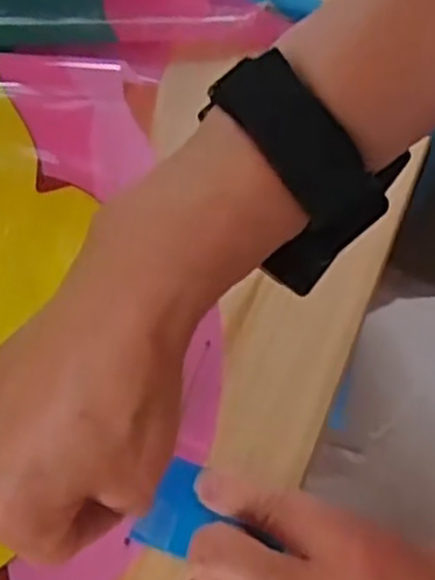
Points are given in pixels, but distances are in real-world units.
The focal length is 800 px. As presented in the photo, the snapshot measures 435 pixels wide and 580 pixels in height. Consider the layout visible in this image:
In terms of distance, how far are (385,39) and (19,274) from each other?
24.9 cm

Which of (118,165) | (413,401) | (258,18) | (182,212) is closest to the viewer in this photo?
(182,212)

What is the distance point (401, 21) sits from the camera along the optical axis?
0.230 meters

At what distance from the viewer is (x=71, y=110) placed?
410mm

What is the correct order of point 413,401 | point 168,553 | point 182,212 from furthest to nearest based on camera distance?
point 413,401 > point 168,553 > point 182,212

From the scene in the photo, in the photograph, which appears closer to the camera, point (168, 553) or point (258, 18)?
point (168, 553)

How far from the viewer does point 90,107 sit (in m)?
0.409

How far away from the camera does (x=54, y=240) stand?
0.422m

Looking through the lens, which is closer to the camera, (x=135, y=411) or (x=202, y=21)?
(x=135, y=411)

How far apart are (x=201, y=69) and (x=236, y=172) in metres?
0.253

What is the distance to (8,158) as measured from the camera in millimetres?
427

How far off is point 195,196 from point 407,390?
74.4 cm

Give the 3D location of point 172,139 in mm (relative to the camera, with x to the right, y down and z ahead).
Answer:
(-27, -90, 471)

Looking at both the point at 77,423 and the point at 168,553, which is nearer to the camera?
the point at 77,423

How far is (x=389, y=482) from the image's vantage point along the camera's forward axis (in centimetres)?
88.6

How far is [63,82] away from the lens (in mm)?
414

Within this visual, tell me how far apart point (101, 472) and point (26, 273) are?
177 mm

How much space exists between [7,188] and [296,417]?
0.644 ft

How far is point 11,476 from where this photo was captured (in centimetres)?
26.3

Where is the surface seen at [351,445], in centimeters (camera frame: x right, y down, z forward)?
(14.7, 16.9, 90.2)

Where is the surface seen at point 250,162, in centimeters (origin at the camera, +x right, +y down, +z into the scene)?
(1.0, -3.8, 23.7)

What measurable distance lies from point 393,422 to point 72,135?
623 millimetres

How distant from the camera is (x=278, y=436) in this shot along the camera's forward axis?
378mm
